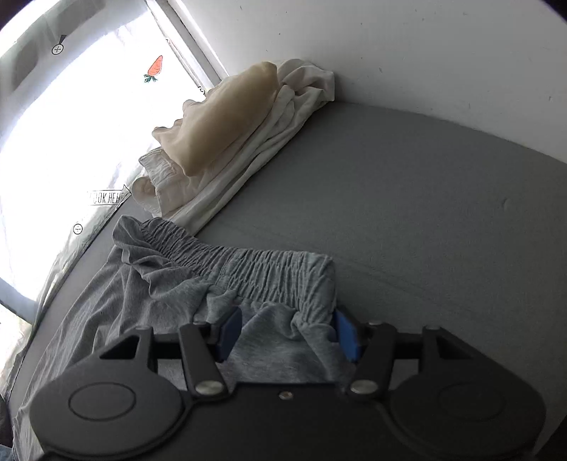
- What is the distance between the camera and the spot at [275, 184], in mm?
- 297 mm
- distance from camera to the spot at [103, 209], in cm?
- 53.3 cm
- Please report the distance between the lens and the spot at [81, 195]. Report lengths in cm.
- 49.4 cm
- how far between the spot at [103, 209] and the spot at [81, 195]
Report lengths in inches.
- 2.8 in
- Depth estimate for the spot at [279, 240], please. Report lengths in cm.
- 24.4 cm
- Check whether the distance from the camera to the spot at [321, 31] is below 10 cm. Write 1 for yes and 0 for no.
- 0
